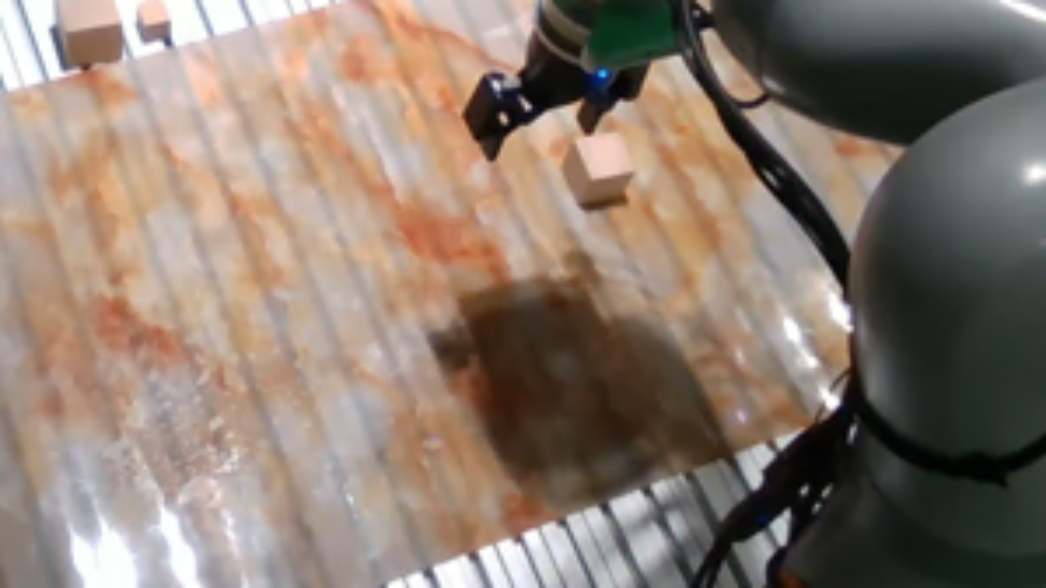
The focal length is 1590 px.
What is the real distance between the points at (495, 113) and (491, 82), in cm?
2.7
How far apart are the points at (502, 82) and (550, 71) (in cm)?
4.2
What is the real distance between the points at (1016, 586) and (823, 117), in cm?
27.6
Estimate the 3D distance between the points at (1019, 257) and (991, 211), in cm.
2.4
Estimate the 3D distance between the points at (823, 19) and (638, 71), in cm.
43.9
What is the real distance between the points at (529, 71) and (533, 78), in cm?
0.6
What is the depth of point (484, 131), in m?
1.274
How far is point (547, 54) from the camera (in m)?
1.208
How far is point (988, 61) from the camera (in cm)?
81.1
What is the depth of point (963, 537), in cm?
84.6
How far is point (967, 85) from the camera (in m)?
0.823
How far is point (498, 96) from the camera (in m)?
1.235
